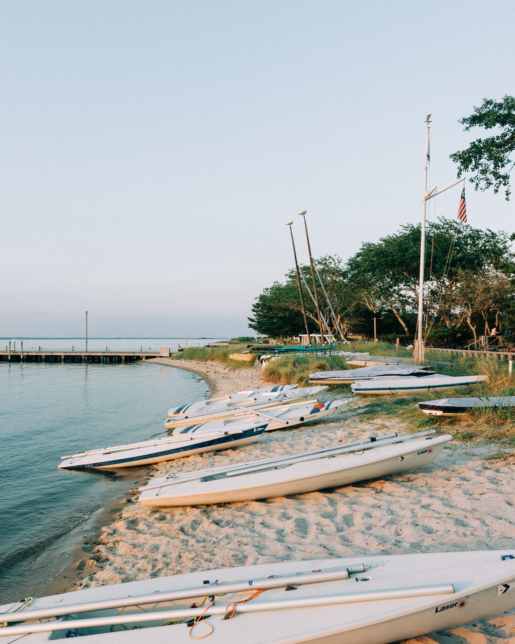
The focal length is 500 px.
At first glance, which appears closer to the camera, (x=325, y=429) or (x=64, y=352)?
(x=325, y=429)

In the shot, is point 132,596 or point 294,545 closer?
point 132,596

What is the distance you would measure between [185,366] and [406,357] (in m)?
29.7

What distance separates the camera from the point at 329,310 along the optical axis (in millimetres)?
47866

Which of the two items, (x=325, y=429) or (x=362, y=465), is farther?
(x=325, y=429)

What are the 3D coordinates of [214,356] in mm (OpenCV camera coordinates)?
(-4734, 3887, 52934)

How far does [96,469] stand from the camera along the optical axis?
10557 mm

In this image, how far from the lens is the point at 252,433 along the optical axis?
1080 cm

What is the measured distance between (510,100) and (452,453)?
49.5ft

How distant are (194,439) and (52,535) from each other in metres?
4.05

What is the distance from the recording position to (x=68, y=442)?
13.6m

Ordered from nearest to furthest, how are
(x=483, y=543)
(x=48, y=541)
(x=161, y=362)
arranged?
1. (x=483, y=543)
2. (x=48, y=541)
3. (x=161, y=362)

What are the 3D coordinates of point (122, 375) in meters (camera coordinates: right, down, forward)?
(-11.64, 4.73, 42.17)

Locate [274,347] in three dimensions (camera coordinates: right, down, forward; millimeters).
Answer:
(999, 1851, 34257)

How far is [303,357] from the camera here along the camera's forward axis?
24710mm

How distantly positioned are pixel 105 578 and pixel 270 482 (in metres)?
2.72

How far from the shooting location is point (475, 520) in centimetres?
568

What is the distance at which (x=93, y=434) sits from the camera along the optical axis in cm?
1492

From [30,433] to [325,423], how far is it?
9036 millimetres

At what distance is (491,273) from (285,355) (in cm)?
1959

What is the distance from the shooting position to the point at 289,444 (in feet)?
36.3

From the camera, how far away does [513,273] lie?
1317 inches

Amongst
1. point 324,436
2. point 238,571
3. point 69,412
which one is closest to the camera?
point 238,571
